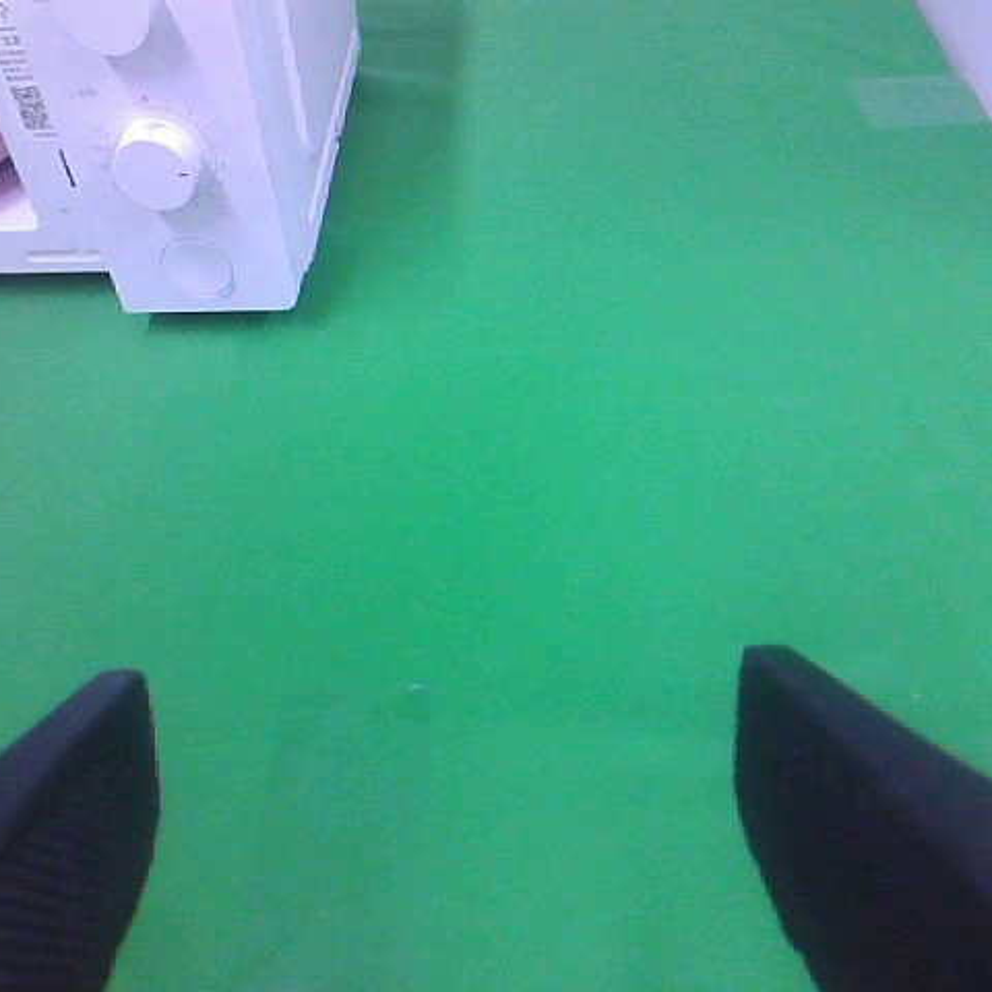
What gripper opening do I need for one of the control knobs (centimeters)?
3.6 cm
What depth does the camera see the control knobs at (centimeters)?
45.0 cm
